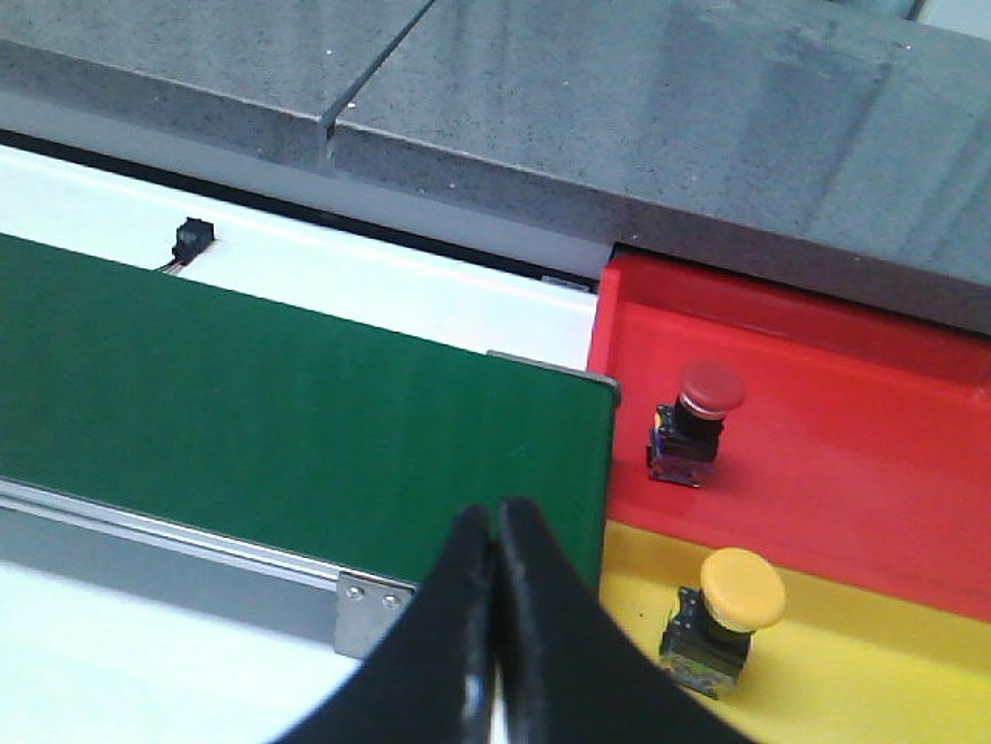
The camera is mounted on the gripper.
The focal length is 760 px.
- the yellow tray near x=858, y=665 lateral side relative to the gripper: Right.
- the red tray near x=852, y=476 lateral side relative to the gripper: Right.
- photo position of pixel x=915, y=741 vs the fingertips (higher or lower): Lower.
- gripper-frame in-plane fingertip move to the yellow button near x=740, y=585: 10.5 cm to the right and 14.2 cm down.
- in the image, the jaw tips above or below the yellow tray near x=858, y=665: Above.
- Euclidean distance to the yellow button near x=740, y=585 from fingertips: 25.5 cm.
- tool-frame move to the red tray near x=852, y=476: 22.9 cm to the right, 17.8 cm down and 34.3 cm forward.
